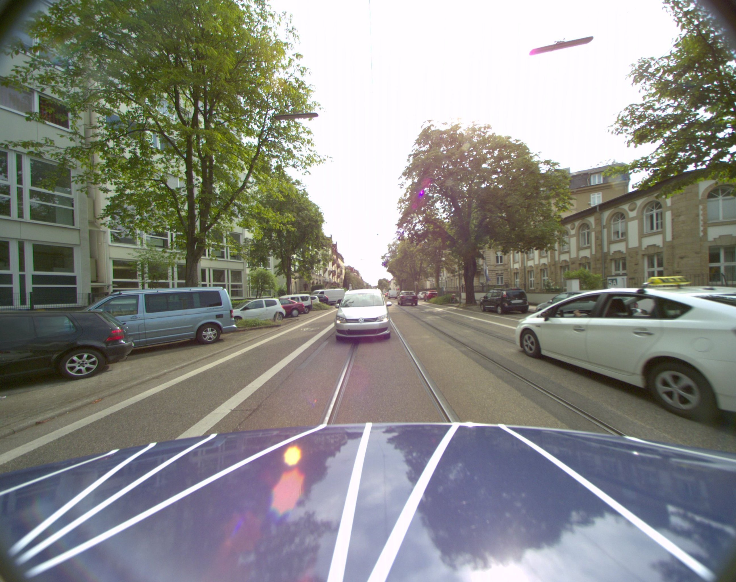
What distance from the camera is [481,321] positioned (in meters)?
13.4

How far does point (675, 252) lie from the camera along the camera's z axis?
15985mm

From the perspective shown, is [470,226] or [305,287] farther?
[305,287]

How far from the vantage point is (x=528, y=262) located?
31458mm

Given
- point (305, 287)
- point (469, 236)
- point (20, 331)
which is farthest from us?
point (305, 287)

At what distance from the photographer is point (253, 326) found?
1236 cm

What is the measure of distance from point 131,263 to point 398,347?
71.0 ft

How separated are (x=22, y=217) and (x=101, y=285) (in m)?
4.41

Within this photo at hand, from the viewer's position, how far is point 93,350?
215 inches

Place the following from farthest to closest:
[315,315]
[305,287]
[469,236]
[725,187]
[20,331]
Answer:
[305,287], [469,236], [315,315], [725,187], [20,331]

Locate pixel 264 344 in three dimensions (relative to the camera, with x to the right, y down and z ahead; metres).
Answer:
(-3.72, 1.79, 9.13)

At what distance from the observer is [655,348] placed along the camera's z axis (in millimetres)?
3111

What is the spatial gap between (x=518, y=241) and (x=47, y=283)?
26.2 meters

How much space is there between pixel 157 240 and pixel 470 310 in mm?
24346

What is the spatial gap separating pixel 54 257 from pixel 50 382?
12230 mm

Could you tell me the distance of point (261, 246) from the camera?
20.2 meters

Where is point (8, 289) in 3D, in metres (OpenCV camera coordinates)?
(-14.88, -0.20, 10.64)

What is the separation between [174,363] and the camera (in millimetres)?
6822

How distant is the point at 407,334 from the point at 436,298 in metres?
26.0

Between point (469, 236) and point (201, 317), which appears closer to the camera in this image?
point (201, 317)

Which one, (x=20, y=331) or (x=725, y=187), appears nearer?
(x=20, y=331)

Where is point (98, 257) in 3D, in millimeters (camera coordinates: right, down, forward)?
(-17078, -2288, 16266)

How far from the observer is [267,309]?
1504 centimetres
